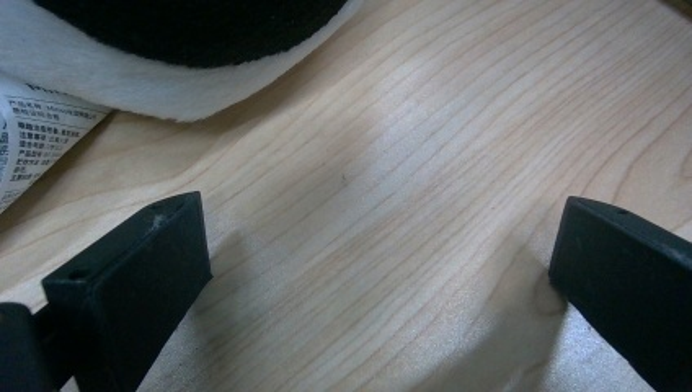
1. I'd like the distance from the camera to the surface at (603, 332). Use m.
0.072 metres
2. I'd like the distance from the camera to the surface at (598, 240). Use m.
0.071 metres
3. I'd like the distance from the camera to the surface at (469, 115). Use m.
0.118 metres
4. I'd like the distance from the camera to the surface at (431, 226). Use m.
0.102 metres
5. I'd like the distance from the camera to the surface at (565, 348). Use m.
0.088 metres
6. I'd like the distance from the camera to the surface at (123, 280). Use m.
0.057 metres
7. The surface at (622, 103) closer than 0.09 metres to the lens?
No
